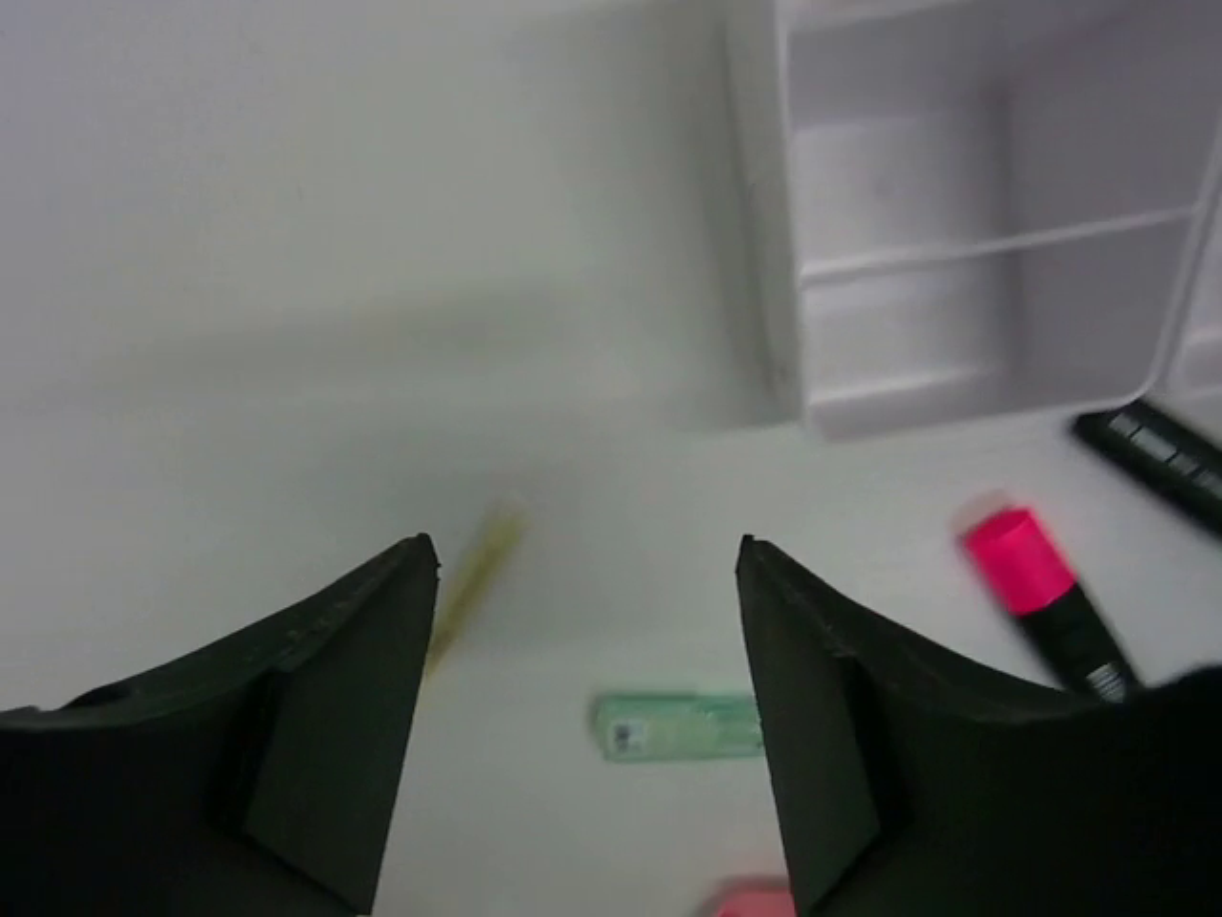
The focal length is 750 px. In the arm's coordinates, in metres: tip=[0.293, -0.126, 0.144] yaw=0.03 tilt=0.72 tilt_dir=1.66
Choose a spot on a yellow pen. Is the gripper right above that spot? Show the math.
Yellow pen: at (482, 574)
Going straight down, the gripper lands at: (620, 454)
Error right in the picture ≈ -0.055 m
Error up in the picture ≈ -0.048 m
Picture right, in the arm's axes = (cos(yaw), sin(yaw)) = (cos(0.03), sin(0.03)) = (1.000, 0.030)
Picture up, in the arm's axes = (-sin(yaw), cos(yaw)) = (-0.030, 1.000)
Move = error right × picture right + error up × picture up = -0.055 × (1.000, 0.030) + (-0.048) × (-0.030, 1.000) = (-0.054, -0.050) m
New position = tip + move = (0.293, -0.126) + (-0.054, -0.050) = (0.239, -0.176) m
Distance to move = √((-0.054)² + (-0.050)²) = 0.074 m
Lined up (within 0.02 m)? 0.074 ≥ 0.02, so no
